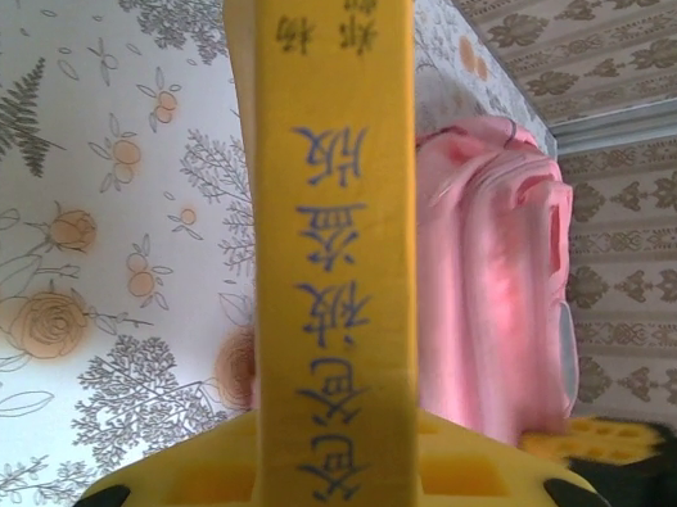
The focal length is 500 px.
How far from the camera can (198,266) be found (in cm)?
25.5

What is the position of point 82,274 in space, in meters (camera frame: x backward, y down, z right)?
(-0.209, 0.009, -0.108)

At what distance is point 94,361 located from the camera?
0.689 feet

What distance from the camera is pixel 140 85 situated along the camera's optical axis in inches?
9.24

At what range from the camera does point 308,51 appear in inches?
2.01

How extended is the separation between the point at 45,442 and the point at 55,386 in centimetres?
2.1

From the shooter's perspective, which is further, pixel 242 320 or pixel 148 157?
pixel 242 320

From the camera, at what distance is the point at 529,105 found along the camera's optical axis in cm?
77.7

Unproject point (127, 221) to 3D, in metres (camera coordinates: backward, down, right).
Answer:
(-0.226, -0.015, -0.096)

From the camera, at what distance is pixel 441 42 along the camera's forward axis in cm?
49.9

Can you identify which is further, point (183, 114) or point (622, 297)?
point (622, 297)

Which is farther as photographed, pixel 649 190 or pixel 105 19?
pixel 649 190

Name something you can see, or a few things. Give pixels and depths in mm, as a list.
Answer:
- yellow book (323, 193): 52 mm

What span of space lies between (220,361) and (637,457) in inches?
8.13

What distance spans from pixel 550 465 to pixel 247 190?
0.786 feet

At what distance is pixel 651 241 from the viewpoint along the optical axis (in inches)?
29.35

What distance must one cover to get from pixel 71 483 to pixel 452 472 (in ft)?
0.62

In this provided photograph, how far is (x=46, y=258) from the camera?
19.7 centimetres
